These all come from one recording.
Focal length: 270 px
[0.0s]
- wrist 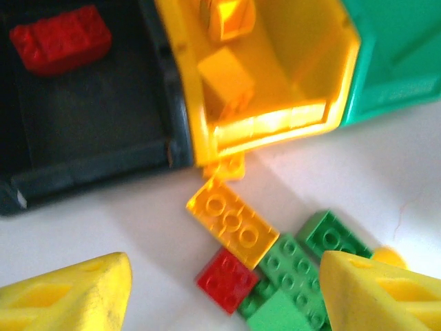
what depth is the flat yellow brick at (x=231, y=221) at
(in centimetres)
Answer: approx. 19.3 centimeters
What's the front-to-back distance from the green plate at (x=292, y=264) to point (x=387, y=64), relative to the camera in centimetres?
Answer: approx. 8.8 centimeters
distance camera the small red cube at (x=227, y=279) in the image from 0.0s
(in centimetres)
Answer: approx. 18.1 centimeters
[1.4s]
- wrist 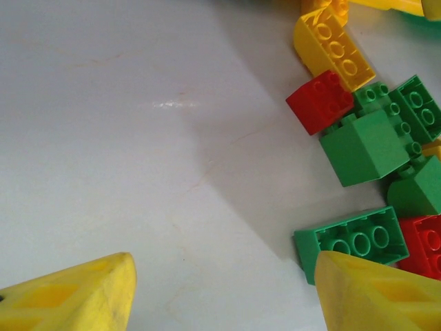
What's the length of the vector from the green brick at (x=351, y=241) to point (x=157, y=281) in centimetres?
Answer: approx. 11.0 centimeters
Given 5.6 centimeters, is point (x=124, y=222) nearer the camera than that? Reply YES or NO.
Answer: NO
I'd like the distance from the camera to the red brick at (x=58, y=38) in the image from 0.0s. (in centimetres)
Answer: approx. 20.0 centimeters
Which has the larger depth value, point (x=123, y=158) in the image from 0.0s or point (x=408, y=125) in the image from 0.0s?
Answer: point (x=408, y=125) in the image from 0.0s
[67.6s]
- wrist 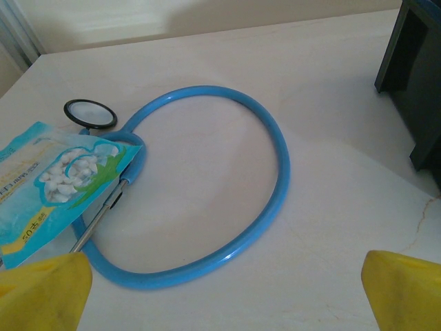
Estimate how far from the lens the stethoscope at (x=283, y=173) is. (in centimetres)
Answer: approx. 18.9 centimeters
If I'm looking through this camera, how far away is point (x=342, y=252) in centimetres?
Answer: approx. 15.4 centimeters
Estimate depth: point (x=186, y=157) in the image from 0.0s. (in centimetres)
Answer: approx. 17.9 centimeters
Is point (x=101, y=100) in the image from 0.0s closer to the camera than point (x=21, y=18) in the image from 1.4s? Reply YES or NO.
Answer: NO
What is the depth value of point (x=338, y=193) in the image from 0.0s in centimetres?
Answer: approx. 23.5 centimeters
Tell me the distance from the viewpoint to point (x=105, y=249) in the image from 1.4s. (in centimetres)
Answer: approx. 13.2 centimeters
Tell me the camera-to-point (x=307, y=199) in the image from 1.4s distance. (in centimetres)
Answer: approx. 17.7 centimeters
